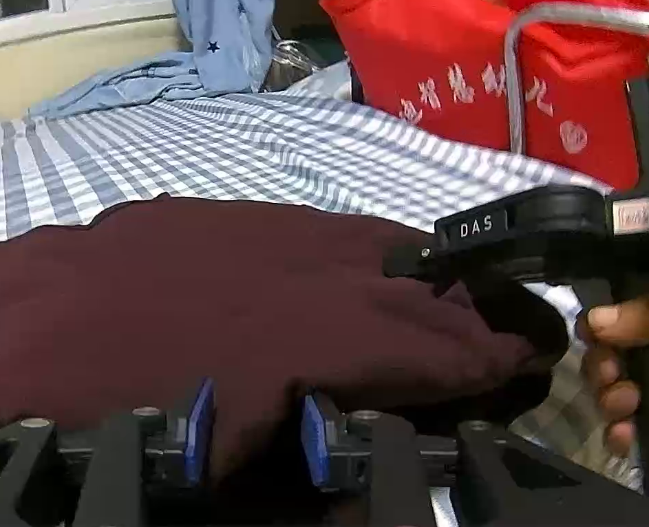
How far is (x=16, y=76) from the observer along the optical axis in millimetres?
1237

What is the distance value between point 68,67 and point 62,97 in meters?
0.14

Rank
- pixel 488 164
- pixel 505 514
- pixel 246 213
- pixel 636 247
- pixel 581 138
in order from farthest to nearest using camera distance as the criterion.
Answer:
1. pixel 488 164
2. pixel 581 138
3. pixel 246 213
4. pixel 636 247
5. pixel 505 514

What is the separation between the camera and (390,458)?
0.08 metres

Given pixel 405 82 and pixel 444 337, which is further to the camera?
pixel 405 82

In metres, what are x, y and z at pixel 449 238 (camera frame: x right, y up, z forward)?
(0.057, 0.011, 0.231)

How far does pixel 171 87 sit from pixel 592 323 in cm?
127.0

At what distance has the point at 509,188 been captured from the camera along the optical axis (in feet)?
1.97

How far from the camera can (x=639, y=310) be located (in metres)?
0.18

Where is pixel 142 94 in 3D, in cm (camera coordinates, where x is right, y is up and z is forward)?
(-47.3, 45.2, 124.0)

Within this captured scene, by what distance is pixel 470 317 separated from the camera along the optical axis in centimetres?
21.5

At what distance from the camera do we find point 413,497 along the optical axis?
0.07m

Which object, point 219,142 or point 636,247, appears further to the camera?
point 219,142

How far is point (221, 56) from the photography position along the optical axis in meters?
1.29

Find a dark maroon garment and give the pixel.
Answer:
[183, 302]

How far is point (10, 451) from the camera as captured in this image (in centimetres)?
7.7

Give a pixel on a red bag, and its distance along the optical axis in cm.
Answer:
[457, 68], 66.5 cm

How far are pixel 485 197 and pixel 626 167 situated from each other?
0.19 meters

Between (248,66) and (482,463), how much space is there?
1.35 metres
